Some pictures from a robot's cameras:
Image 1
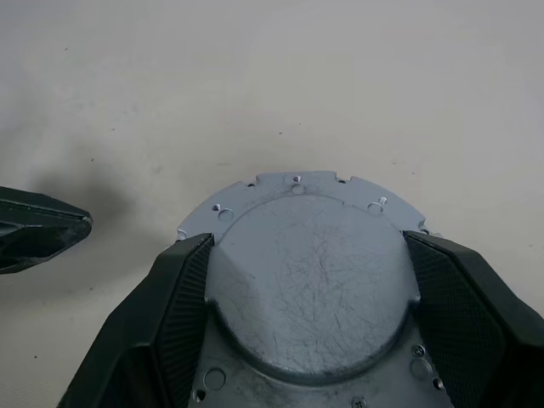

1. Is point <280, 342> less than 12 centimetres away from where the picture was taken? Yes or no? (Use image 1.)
Yes.
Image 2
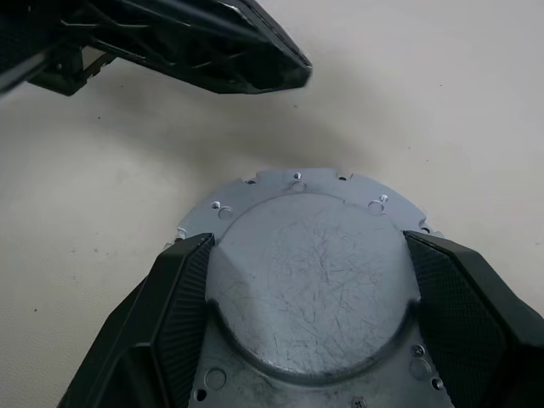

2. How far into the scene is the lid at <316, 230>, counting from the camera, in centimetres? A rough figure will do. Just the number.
10
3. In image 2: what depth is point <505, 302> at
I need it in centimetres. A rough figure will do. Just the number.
6
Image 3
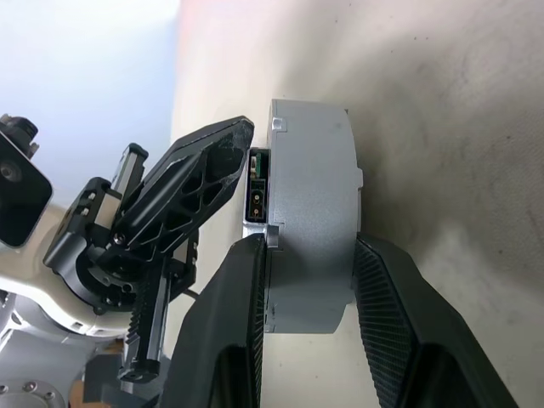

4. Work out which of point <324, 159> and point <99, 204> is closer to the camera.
point <324, 159>
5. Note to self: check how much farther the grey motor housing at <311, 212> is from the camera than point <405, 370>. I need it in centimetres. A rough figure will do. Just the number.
3
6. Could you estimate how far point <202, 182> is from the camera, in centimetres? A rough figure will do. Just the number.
12
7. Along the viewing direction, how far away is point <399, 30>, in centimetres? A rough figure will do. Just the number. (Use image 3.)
12
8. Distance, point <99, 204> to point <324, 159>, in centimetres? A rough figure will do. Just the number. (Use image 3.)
9
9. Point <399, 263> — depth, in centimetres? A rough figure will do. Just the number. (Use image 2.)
9
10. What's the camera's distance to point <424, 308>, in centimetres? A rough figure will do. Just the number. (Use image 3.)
6
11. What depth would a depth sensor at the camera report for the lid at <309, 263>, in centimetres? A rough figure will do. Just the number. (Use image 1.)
9
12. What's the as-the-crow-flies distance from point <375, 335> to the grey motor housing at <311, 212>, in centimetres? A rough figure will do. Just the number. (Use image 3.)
3
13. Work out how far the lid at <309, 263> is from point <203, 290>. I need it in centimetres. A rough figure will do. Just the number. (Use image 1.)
3
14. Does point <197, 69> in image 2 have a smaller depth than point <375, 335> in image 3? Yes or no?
No.
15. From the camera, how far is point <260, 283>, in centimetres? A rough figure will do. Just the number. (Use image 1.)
9
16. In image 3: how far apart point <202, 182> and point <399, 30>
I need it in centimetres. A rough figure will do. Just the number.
9
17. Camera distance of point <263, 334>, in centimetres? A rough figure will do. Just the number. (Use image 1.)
8
